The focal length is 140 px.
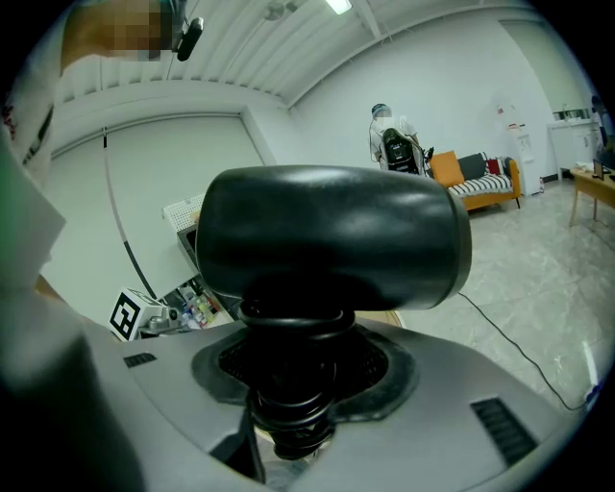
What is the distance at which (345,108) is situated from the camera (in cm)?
180.7

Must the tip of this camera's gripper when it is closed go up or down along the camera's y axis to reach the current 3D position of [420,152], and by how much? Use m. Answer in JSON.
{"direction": "up", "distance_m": 0.767}

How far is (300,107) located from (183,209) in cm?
273.9

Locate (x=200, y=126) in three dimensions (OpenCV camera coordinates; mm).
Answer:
(-1275, -1403, 1265)

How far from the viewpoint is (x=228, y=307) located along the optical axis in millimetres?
761

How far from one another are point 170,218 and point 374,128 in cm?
170.8

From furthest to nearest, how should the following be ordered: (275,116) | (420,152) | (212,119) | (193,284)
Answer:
(275,116) → (212,119) → (193,284) → (420,152)

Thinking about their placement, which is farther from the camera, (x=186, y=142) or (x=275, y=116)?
(x=275, y=116)

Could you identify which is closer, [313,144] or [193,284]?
[193,284]

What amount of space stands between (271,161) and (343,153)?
122.5cm

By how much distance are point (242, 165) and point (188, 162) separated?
25.17 inches

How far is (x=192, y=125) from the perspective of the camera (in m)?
1.20

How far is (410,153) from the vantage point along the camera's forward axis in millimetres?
943

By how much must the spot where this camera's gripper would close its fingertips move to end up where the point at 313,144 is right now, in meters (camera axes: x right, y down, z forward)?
(0.172, -1.781, 2.221)

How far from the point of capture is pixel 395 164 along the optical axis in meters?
1.03

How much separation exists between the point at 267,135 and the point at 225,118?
2.212 feet

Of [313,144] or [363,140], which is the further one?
[313,144]

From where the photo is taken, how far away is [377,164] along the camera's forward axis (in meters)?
1.99

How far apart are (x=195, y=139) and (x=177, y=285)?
1562mm

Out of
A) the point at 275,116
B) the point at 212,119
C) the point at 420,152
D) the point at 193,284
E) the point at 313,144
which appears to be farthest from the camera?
the point at 313,144

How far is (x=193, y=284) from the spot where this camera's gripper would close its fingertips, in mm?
1452

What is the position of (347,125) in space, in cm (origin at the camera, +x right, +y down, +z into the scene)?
(69.2, -186.5, 193.2)

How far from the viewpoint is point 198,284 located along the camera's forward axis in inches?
43.64

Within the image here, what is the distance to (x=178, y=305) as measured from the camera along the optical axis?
1000 mm

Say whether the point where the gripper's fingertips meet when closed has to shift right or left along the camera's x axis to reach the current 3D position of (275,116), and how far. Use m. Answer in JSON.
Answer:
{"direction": "left", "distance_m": 0.469}

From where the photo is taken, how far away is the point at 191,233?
67.6 cm

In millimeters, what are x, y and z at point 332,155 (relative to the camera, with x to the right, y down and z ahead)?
(473, -1477, 2271)
